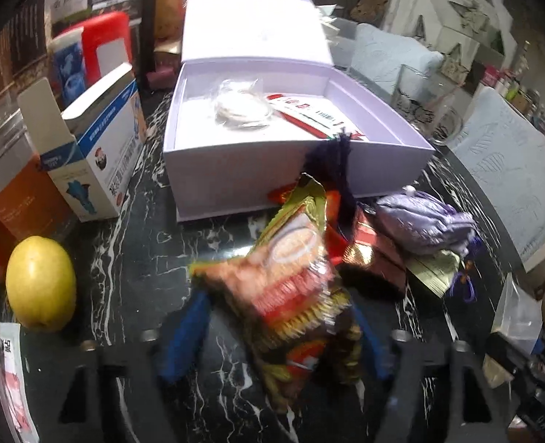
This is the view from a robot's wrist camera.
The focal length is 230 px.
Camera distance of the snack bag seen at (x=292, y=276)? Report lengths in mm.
80
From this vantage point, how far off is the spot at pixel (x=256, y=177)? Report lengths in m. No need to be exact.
0.14
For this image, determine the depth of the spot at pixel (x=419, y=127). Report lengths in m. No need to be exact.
0.24
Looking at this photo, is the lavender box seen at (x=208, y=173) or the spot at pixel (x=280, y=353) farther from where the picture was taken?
lavender box seen at (x=208, y=173)
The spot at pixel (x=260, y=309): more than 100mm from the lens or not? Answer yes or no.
No
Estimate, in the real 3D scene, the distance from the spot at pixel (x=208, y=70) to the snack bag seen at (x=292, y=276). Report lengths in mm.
293
